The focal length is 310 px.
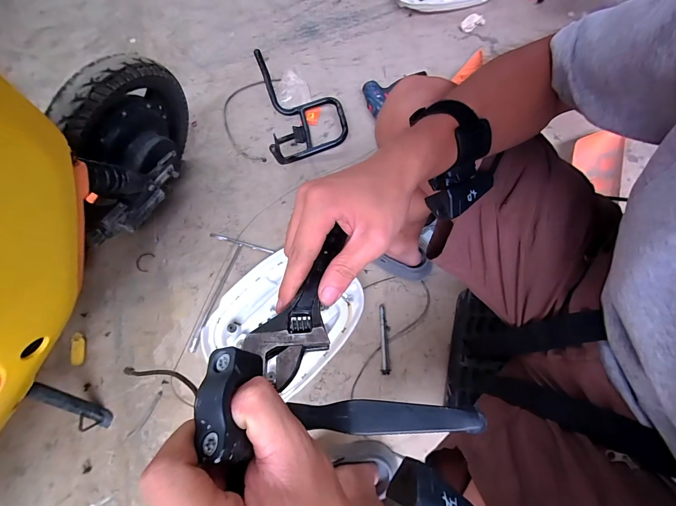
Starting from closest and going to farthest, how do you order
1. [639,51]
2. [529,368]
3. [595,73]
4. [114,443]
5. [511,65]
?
[639,51], [595,73], [511,65], [529,368], [114,443]

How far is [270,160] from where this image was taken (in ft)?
2.860

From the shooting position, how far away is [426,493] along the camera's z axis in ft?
0.654

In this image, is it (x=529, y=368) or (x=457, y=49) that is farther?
(x=457, y=49)

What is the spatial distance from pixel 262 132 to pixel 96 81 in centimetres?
43.8

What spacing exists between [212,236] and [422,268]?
535 millimetres

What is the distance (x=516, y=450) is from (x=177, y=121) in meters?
0.910

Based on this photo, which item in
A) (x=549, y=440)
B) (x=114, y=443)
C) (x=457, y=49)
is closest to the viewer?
(x=549, y=440)

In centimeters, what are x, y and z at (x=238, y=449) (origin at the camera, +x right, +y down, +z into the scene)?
(-4.5, 8.9, 14.1)

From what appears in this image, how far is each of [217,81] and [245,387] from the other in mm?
1109

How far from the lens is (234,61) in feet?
3.358

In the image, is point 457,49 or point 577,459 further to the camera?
point 457,49

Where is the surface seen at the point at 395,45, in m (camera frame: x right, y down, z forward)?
(0.187, -0.681, 1.019)

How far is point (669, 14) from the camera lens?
0.673 feet

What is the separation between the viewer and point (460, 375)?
575 millimetres

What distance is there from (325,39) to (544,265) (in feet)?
3.419

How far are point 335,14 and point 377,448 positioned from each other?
4.296 ft

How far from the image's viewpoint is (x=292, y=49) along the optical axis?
1.033 m

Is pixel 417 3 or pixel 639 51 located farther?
pixel 417 3

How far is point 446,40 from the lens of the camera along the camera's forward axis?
40.51 inches

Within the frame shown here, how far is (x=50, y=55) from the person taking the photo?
3.490 ft

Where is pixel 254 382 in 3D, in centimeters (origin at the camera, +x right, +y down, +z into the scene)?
(-4.0, 6.3, 15.1)

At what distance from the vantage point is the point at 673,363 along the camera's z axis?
0.229 m
